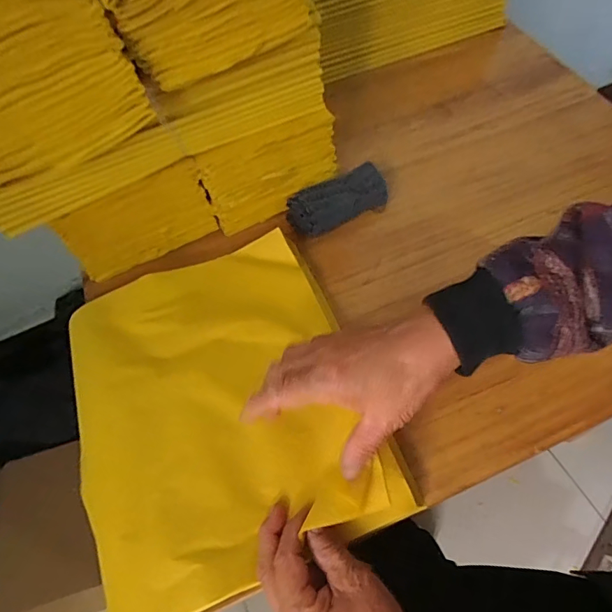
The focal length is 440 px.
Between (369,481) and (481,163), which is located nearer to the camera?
(369,481)

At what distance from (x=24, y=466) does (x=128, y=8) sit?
0.720m

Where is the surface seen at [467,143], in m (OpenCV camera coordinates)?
(0.199, -0.196, 0.539)

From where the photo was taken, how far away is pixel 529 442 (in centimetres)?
33.3

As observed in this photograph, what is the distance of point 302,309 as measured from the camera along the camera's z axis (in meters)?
0.421

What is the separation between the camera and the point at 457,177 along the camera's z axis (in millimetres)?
514

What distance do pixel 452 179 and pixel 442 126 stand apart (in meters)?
0.087

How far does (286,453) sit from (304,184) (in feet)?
0.975

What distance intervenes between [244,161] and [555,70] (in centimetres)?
45.1

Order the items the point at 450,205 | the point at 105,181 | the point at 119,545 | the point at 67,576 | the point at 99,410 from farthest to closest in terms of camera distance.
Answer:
the point at 67,576, the point at 450,205, the point at 105,181, the point at 99,410, the point at 119,545

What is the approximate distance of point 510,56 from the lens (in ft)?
2.047

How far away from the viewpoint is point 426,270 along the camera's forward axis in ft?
1.452

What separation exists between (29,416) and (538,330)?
2.905ft

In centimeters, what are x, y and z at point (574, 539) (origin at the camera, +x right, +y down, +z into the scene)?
(44.6, 38.8, 64.9)

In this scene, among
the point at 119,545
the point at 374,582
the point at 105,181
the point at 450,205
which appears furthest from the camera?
the point at 450,205

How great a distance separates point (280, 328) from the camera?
0.410 meters

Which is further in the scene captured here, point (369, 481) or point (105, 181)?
point (105, 181)

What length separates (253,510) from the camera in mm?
328

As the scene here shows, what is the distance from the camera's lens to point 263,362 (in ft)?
1.291

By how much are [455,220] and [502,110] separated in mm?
198

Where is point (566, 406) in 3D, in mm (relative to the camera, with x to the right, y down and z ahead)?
(224, 86, 346)

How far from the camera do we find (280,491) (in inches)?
13.12

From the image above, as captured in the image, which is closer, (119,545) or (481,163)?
(119,545)
